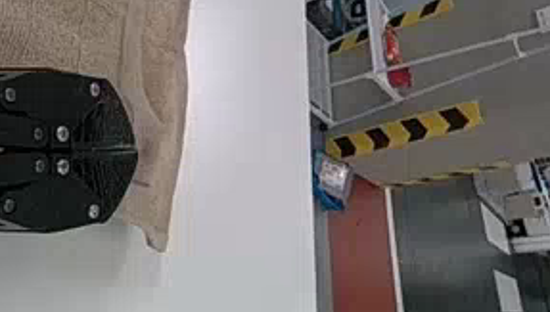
Query: Next, the distance between the surface at (x=520, y=81) and the surface at (x=89, y=228). Use a full sentence.
Result: The vector from the surface at (x=520, y=81) to the surface at (x=89, y=228) has a length of 1971 mm.
Query: Next, the distance between the surface at (x=380, y=209) and the towel at pixel (x=54, y=6). Use a full sentence.
Result: The vector from the surface at (x=380, y=209) to the towel at pixel (x=54, y=6) has a length of 2729 mm.
Query: Next, the distance between the surface at (x=156, y=18) and the surface at (x=411, y=307). Use a full sentence.
Result: The vector from the surface at (x=156, y=18) to the surface at (x=411, y=307) has a length of 2947 mm.
Query: Next, the distance between the surface at (x=422, y=110) and the surface at (x=282, y=244). Use a full sentence.
Result: The vector from the surface at (x=422, y=110) to the surface at (x=282, y=244) has a length of 1807 mm.
